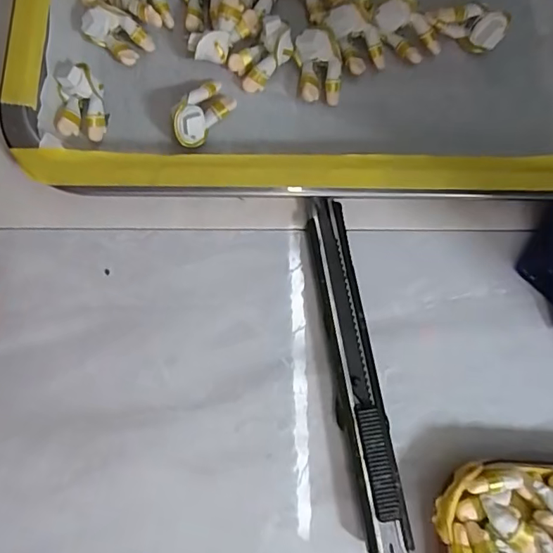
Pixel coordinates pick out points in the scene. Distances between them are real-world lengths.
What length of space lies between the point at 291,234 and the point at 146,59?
0.102 m

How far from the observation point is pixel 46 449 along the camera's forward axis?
18.2 cm

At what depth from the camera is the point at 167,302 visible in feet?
0.632

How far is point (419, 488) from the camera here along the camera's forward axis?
19.4 cm

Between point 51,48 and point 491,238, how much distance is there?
0.202m

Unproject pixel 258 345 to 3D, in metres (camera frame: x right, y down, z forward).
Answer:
(-0.008, 0.026, 0.195)

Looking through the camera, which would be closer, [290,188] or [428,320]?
[290,188]

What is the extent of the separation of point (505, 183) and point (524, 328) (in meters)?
0.057

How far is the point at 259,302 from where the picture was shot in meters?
0.197

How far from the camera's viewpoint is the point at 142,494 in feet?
0.606

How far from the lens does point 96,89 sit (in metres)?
0.187

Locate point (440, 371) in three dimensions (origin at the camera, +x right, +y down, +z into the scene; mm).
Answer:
(61, 34, 201)

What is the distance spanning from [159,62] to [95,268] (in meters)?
0.096

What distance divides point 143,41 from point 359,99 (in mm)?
99

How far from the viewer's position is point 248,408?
19.1 centimetres

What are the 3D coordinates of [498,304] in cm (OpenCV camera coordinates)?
(8.6, 0.9, 20.7)

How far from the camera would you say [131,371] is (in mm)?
189

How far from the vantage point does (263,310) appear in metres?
0.197

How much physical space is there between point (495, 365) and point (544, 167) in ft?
0.254

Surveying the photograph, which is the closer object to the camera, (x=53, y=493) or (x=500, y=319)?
(x=53, y=493)
